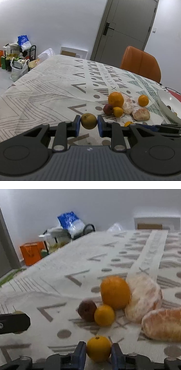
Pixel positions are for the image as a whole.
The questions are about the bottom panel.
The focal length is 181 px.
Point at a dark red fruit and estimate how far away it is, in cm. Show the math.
Location: (86, 310)
Edge pixels: (84, 320), (88, 299)
Size in pixels = √((88 − 84)² + (320 − 299)²) = 21 px
Actual size ≈ 2.6 cm
Depth = focal length × actual size ÷ size in pixels = 181 × 2.6 ÷ 21 = 22.4 cm
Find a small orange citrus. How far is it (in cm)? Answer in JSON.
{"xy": [98, 348], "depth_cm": 13.7}
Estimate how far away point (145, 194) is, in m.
1.416
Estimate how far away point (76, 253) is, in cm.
43.4
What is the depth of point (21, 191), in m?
1.952
